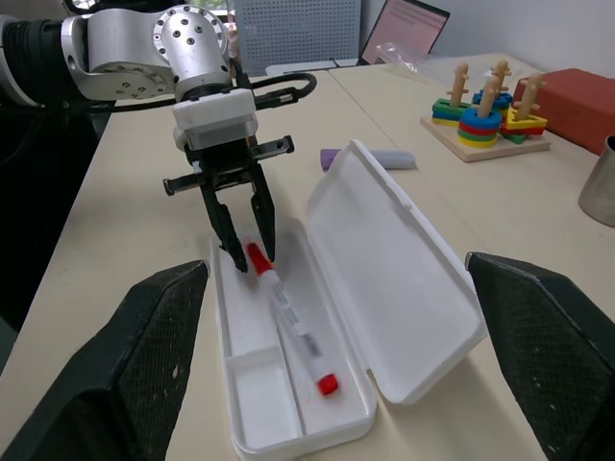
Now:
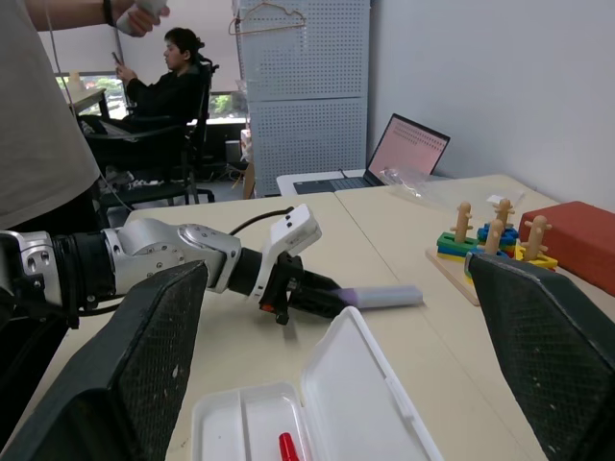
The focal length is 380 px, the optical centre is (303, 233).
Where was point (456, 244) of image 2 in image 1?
[451, 108]
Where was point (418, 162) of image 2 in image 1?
[416, 42]
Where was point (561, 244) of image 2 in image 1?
[553, 105]
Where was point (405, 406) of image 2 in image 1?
[406, 201]
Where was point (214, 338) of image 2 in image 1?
[222, 191]
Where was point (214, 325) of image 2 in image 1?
hidden
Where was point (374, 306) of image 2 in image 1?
hidden
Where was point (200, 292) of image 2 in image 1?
on the gripper
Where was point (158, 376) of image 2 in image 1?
on the gripper
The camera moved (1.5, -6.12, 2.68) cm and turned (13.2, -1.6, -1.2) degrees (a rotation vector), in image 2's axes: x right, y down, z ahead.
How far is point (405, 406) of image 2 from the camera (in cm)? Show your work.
Same point in image 1: (406, 201)
Lens distortion: small
With the camera's turn undone = (406, 201) rotated by (-13.2, 1.6, 1.2) degrees = (418, 291)
Disparity in y = 291 - 406 = -115 px
Pixels from centre = 291 - 233 = 58 px
Depth = (focal length * move down - pixels from centre * move ahead) / disparity = (380 * (-6.12) - 58 * 2.68) / (-115) = (-2325.6 - 155.44) / (-115) = -2481.04 / (-115) = 21.6 cm
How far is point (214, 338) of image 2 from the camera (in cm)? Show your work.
Same point in image 1: (222, 191)
Lens distortion: small
With the camera's turn undone = (222, 191) rotated by (-13.2, 1.6, 1.2) degrees = (233, 277)
Disparity in y = 277 - 338 = -61 px
Pixels from centre = 277 - 233 = 44 px
Depth = (focal length * move down - pixels from centre * move ahead) / disparity = (380 * (-6.12) - 44 * 2.68) / (-61) = (-2325.6 - 117.92) / (-61) = -2443.52 / (-61) = 40.1 cm
